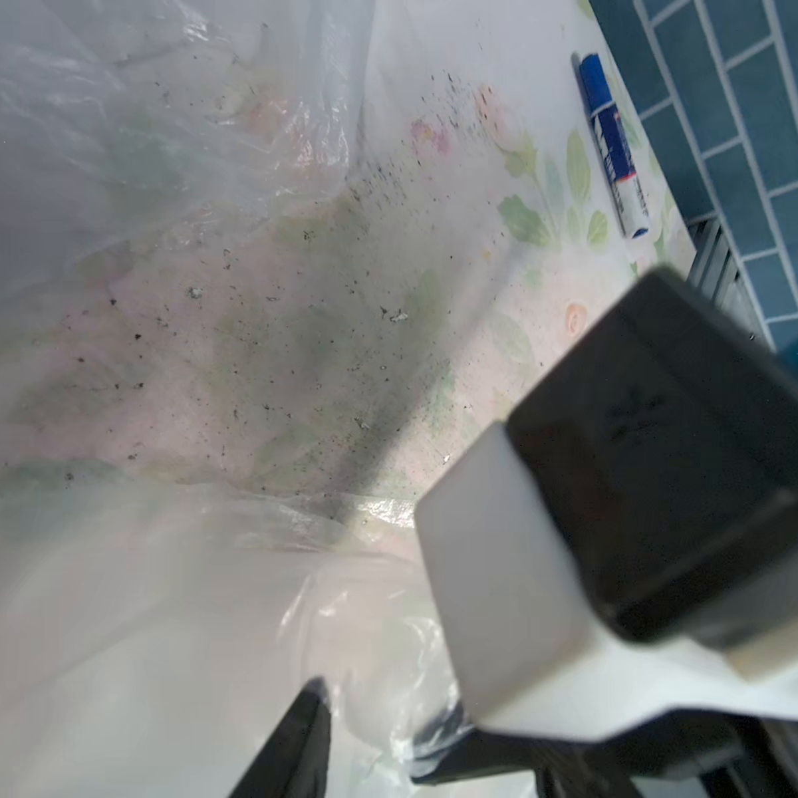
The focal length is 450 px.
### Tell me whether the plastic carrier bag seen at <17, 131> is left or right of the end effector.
Left.

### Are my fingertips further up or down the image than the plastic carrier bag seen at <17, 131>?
Down.

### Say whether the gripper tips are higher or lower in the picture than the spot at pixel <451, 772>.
Higher.

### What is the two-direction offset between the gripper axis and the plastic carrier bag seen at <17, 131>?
5.3 in to the left; 4.1 in up.

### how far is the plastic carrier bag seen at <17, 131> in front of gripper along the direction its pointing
Approx. 4.4 in.

